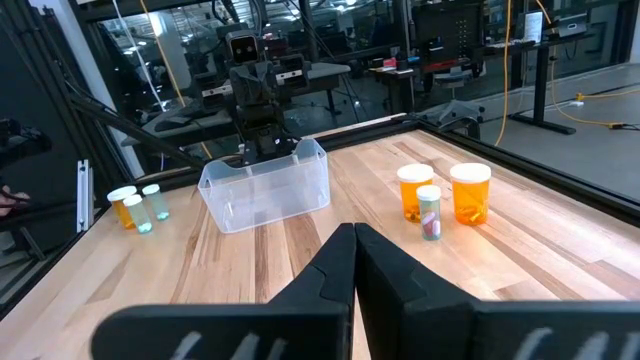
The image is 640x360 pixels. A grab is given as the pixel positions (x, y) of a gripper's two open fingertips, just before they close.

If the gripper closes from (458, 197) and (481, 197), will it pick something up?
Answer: No

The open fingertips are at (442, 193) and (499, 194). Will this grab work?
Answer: Yes

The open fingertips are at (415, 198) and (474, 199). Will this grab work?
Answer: No

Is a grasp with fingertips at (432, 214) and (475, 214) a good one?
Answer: No

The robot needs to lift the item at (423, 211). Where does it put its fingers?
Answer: [[409, 214], [450, 213]]

